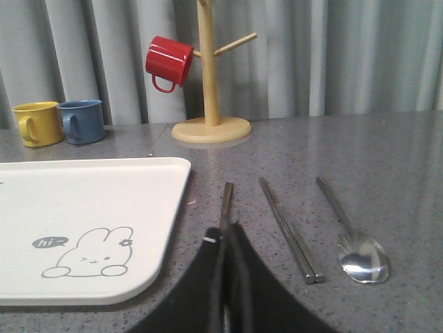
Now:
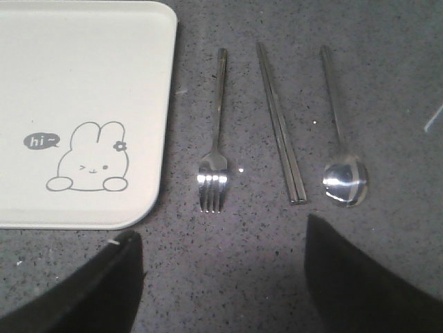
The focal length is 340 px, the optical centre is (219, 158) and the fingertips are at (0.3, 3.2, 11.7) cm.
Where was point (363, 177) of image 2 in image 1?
[382, 258]
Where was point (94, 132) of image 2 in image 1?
[103, 234]
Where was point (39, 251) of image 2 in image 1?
[11, 331]
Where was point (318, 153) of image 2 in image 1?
[329, 243]
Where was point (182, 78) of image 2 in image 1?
[192, 199]
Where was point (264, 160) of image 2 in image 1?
[272, 249]
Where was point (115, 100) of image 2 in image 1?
[129, 214]
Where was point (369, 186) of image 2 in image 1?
[391, 266]
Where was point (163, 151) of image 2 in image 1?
[167, 244]
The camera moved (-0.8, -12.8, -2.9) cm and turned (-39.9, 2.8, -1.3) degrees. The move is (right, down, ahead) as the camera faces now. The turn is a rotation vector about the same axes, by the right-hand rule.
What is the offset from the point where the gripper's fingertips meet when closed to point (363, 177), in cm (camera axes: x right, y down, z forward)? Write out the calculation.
Match in image 1: (382, 258)
Lens distortion: small
With the camera's turn undone = (382, 258) rotated by (39.9, -2.8, 1.3) degrees = (368, 14)
Parallax in y = 14 - 177 = -163 px
Pixels from centre = 14 - 158 = -144 px
Depth = (focal length * move down - pixels from centre * move ahead) / parallax = (340 * (-12.8) - (-144) * (-2.9)) / (-163) = (-4352 - 417.6) / (-163) = -4769.6 / (-163) = 29.3 cm
Right of the camera = (x - centre x) * depth / focal length = (363 - 219) * 29.3 / 340 = 12.4 cm
Down from the camera = (y - centre y) * depth / focal length = (177 - 158) * 29.3 / 340 = 1.6 cm
Offset = (right, down, depth) - fingertips = (12.4, 1.6, 29.3) - (0.3, 3.2, 11.7) = (12.1, -1.6, 17.6) cm
Would the fingertips close on that exact spot? no
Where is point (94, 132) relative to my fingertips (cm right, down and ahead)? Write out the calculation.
Match in image 1: (103, 234)
Lens distortion: small
With the camera's turn undone = (103, 234) rotated by (39.9, -2.8, 1.3) degrees = (72, -22)
Parallax in y = -22 - 132 = -154 px
Pixels from centre = -22 - 158 = -180 px
Depth = (focal length * move down - pixels from centre * move ahead) / parallax = (340 * (-12.8) - (-180) * (-2.9)) / (-154) = (-4352 - 522) / (-154) = -4874 / (-154) = 31.6 cm
Right of the camera = (x - centre x) * depth / focal length = (94 - 219) * 31.6 / 340 = -11.6 cm
Down from the camera = (y - centre y) * depth / focal length = (132 - 158) * 31.6 / 340 = -2.4 cm
Offset = (right, down, depth) - fingertips = (-11.6, -2.4, 31.6) - (0.3, 3.2, 11.7) = (-11.9, -5.6, 19.9) cm
Would the fingertips close on that exact spot? no
